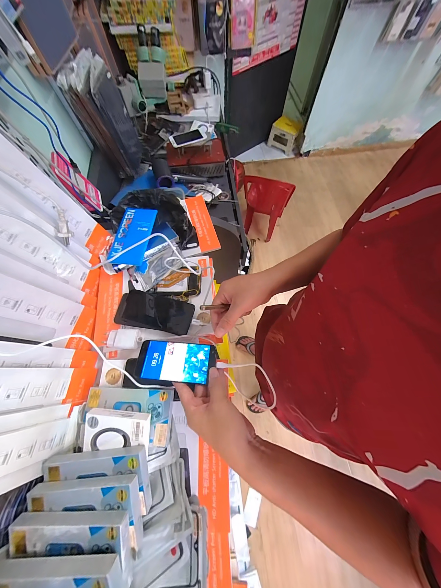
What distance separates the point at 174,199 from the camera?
55.1cm

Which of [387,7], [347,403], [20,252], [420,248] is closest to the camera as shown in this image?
[420,248]

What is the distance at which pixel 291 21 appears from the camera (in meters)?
1.431

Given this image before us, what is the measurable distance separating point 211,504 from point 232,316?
32.5cm

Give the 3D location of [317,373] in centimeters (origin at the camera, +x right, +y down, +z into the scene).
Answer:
(13.3, 10.9, 27.7)

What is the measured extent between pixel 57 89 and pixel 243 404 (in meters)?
1.622

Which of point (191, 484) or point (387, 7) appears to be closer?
point (191, 484)

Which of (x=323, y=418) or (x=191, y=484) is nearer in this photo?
(x=323, y=418)

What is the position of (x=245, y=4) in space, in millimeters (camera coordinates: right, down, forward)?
(140, -1654, 1151)

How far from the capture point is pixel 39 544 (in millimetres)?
272

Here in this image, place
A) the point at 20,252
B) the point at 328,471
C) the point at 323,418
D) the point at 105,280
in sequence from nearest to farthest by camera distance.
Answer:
the point at 323,418, the point at 328,471, the point at 20,252, the point at 105,280

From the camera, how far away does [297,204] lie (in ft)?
6.242

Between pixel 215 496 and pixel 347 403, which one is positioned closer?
pixel 347 403

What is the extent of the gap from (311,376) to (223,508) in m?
0.287

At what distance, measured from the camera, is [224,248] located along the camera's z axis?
757 mm

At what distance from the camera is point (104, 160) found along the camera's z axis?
0.774 meters

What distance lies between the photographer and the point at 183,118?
3.477 feet

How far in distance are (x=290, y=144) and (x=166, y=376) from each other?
2.452 metres

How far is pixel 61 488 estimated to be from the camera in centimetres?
30.2

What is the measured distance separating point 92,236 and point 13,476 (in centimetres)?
46.5

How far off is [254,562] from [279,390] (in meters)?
1.363

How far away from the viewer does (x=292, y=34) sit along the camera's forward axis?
1519 mm

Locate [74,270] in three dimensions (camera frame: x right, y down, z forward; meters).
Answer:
(-0.312, -0.050, 0.432)
